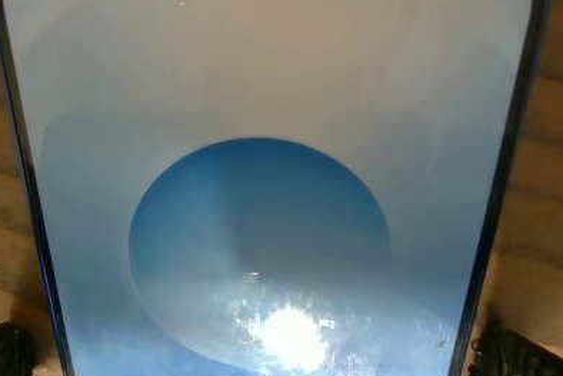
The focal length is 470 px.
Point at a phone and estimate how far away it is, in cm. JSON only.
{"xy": [269, 80], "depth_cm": 6.9}
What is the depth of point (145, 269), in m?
0.082
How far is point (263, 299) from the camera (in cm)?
8.4
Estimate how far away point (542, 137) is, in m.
0.079
